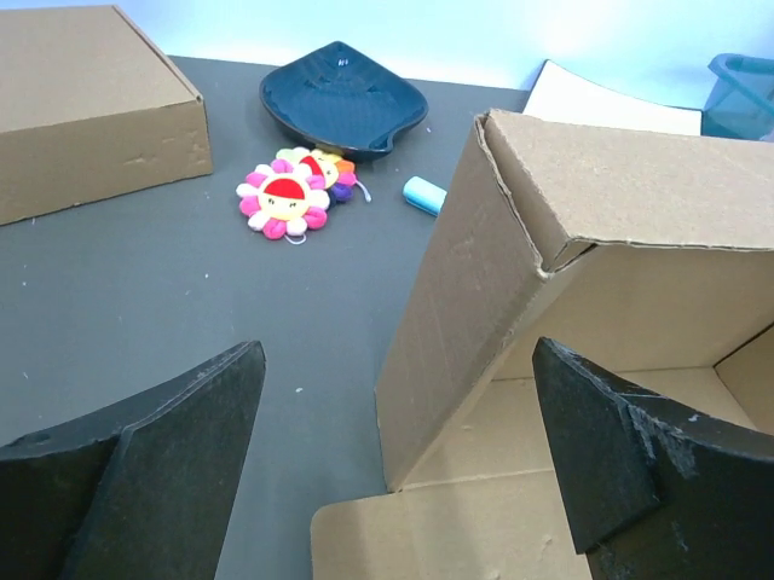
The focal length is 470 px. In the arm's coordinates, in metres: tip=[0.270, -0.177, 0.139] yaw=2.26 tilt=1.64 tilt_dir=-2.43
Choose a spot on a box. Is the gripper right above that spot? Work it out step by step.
Box: pixel (547, 241)
Going straight down, the gripper lands at: (347, 499)
Gap right in the image ≈ 0.027 m
Gap up in the image ≈ 0.000 m
Image right, in the arm's axes = (cos(yaw), sin(yaw)) = (cos(2.26), sin(2.26)) = (-0.636, 0.772)
Image up, in the arm's axes = (-sin(yaw), cos(yaw)) = (-0.772, -0.636)
Move = gap right × image right + gap up × image up = 0.027 × (-0.636, 0.772) + 0.000 × (-0.772, -0.636) = (-0.017, 0.021) m
Target = tip + move = (0.270, -0.177) + (-0.017, 0.021) = (0.253, -0.156) m
Length of the move = √((-0.017)² + 0.021²) = 0.027 m
Lined up (within 0.02 m)? 0.027 ≥ 0.02, so no
